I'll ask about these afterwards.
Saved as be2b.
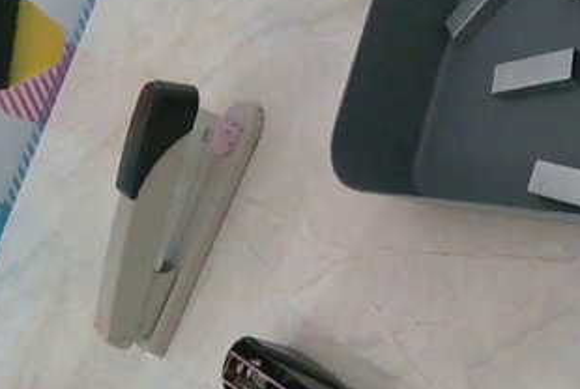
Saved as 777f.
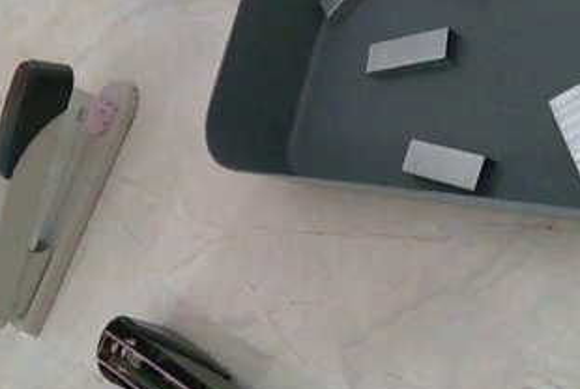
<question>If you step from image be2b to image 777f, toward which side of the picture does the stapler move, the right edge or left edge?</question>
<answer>left edge</answer>
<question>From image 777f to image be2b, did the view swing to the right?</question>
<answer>no</answer>
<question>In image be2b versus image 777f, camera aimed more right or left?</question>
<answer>left</answer>
